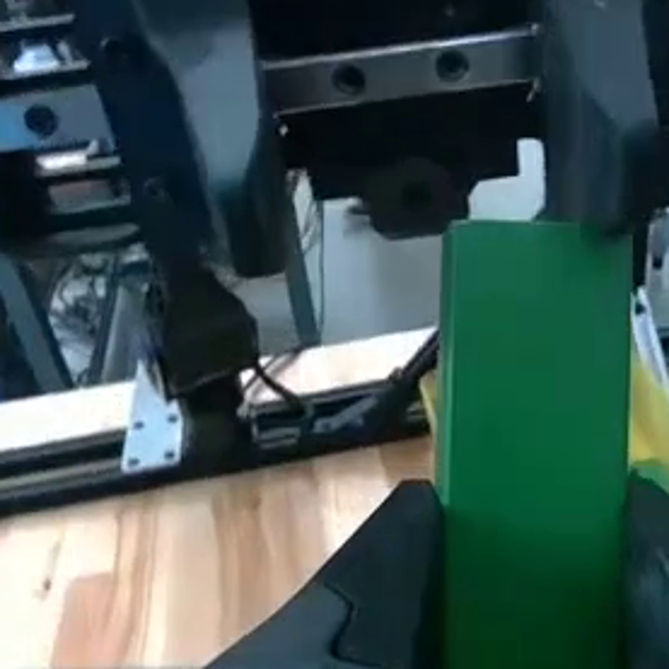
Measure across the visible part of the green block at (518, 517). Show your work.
Real span: about 2.1 cm
Opposite edges: (448, 516), (620, 520)
Span in the image = sqrt((620 - 448)^2 + (520 - 516)^2) = 172 px
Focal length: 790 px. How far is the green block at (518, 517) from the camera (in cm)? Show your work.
Distance from the camera = focal length * real span / span in the image = 790 * 2.1 / 172 = 9.6 cm
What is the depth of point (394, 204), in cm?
16.4
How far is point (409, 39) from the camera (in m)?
0.151
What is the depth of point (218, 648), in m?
0.539
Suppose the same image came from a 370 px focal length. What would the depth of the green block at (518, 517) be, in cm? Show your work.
Distance from the camera = focal length * real span / span in the image = 370 * 2.1 / 172 = 4.5 cm
